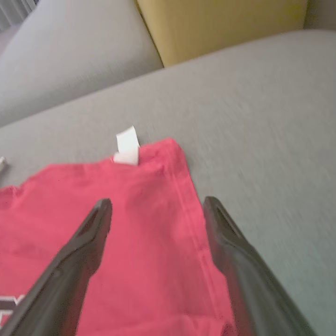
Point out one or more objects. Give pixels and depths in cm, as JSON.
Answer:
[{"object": "jersey", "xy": [66, 219], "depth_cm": 21.5}]

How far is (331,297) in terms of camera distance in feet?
0.503

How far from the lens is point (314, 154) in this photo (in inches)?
8.72

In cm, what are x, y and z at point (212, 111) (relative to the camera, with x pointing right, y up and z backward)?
(5.4, 6.7, -28.8)

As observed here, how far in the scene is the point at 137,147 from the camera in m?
0.259

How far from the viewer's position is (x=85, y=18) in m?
0.788

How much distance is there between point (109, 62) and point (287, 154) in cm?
48.6

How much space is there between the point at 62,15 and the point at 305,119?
98.3cm

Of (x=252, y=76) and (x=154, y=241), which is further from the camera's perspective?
(x=252, y=76)

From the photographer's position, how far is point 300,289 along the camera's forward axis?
0.522 feet

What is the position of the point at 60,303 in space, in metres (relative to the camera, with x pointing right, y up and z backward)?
(-0.029, -0.037, -0.058)

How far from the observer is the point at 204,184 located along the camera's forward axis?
222mm

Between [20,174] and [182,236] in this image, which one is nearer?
[182,236]

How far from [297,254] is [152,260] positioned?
11.1cm

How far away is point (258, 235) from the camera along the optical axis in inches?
7.27

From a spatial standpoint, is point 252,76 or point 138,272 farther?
point 252,76

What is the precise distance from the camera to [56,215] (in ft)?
0.715

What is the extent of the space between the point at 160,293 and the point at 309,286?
10.6 cm
